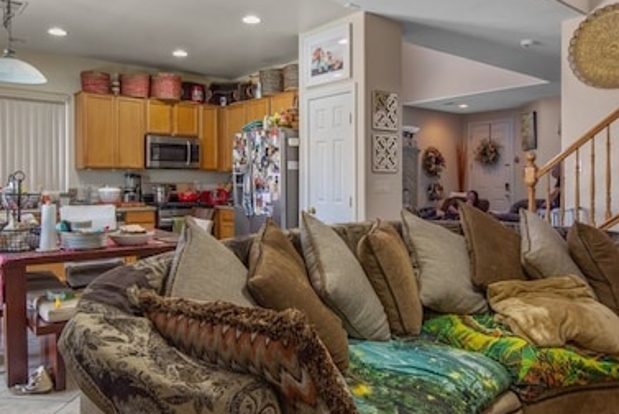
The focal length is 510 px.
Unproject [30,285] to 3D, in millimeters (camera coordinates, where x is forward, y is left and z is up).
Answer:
(3386, 1888, -526)

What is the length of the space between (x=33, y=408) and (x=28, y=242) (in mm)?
960

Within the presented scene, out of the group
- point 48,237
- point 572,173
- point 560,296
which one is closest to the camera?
point 560,296

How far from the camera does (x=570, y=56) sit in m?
4.68

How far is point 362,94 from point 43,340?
9.90ft

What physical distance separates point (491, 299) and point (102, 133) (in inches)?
194

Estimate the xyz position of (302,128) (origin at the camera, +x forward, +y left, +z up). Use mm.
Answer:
(4940, 71, 751)

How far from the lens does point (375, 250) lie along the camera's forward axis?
2287 mm

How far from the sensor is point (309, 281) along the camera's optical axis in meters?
2.06

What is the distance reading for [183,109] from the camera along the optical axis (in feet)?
21.4

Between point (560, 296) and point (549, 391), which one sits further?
point (560, 296)

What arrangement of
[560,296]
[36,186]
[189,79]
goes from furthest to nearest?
1. [189,79]
2. [36,186]
3. [560,296]

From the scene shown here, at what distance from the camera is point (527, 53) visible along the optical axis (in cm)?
573

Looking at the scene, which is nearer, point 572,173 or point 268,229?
point 268,229

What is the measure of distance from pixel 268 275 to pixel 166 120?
16.9 ft

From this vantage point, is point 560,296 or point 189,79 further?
point 189,79

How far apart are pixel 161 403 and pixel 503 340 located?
1591 mm

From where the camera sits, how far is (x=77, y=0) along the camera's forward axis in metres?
4.19

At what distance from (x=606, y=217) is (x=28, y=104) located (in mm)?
5879

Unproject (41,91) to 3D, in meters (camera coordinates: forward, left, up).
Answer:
(5.79, 3.08, 1.33)

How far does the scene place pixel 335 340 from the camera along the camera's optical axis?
1.68 metres

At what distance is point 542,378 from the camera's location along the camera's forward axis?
6.72 feet

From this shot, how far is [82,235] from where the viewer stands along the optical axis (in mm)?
3034
